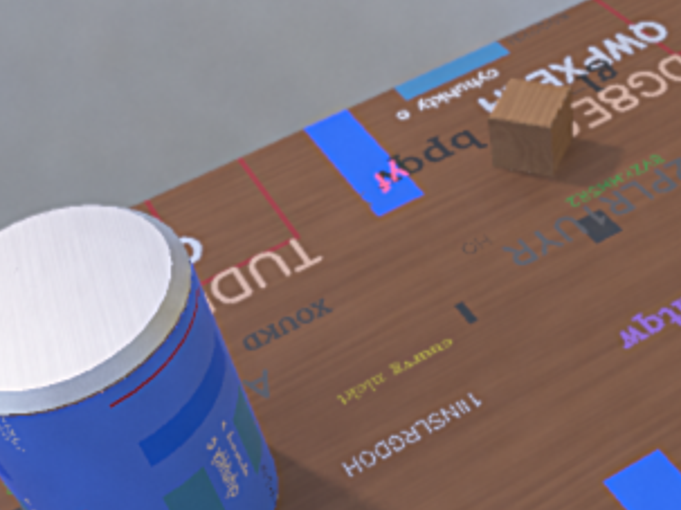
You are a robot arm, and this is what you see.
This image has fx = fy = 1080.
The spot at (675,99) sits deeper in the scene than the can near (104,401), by 7.8 inches.
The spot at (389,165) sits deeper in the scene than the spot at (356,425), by 3.8 inches.
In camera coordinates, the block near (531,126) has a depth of 17.1 inches.
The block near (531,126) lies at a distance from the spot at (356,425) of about 5.7 inches.
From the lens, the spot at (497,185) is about 17.7 inches away.
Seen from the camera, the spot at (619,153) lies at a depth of 17.7 inches.
